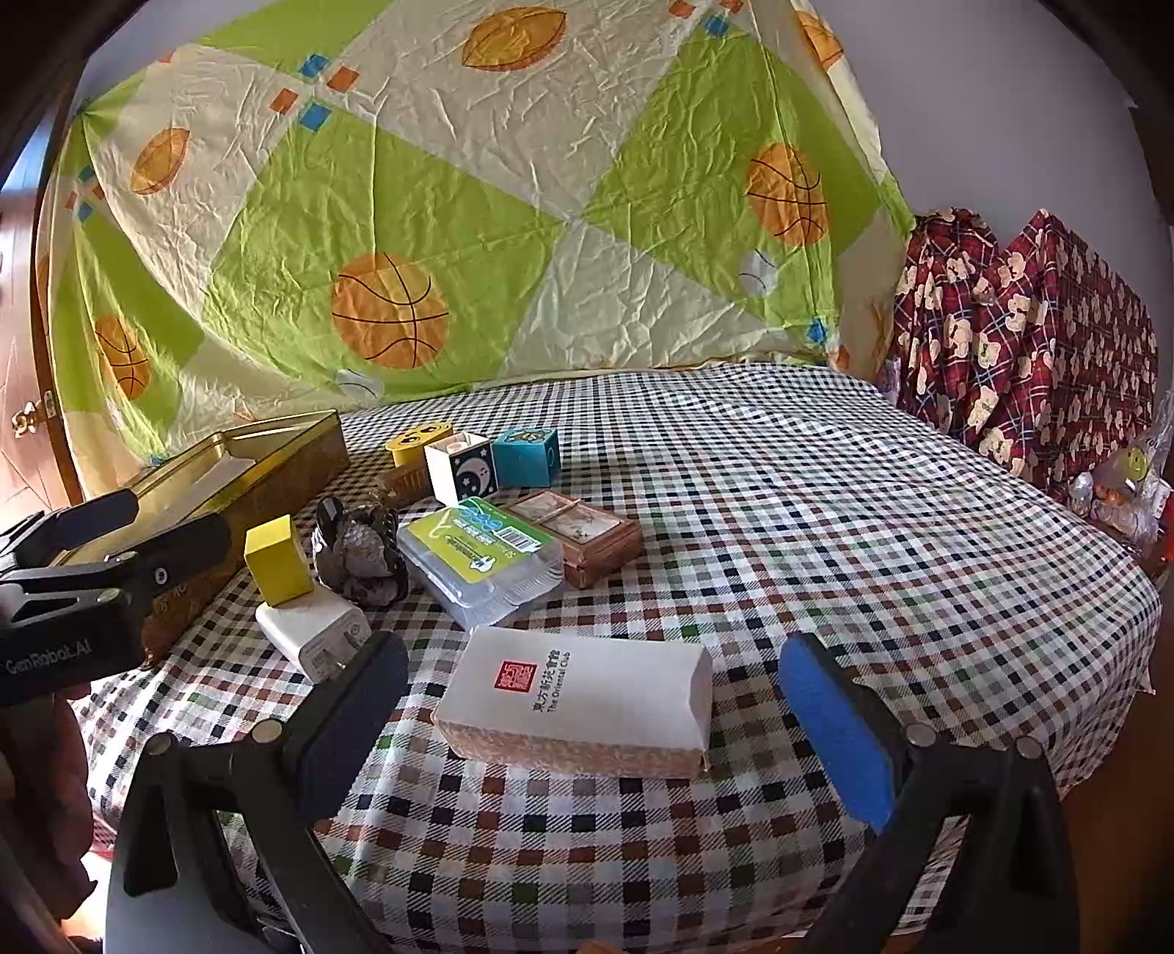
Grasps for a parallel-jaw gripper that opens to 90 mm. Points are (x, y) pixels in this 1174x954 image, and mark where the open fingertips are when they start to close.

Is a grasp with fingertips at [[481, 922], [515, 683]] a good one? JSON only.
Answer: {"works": false, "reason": "finger_hits_object"}

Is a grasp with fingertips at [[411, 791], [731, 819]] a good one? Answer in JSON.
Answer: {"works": false, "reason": "misses"}

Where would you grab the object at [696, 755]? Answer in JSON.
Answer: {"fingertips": [[538, 834], [565, 627]]}

